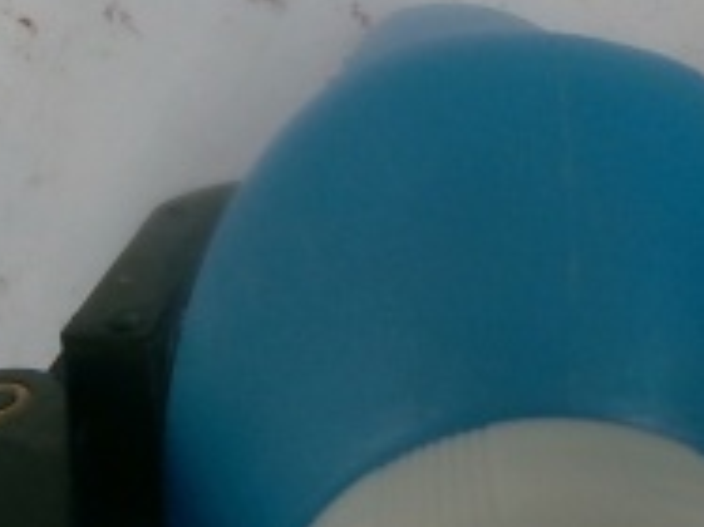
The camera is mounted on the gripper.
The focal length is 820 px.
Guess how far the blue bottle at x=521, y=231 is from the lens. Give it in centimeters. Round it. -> 7 centimetres or so.
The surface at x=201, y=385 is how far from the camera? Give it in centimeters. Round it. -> Its depth is about 7 centimetres.
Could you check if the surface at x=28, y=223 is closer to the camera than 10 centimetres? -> no
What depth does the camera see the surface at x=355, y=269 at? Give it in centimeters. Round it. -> 7 centimetres from the camera.
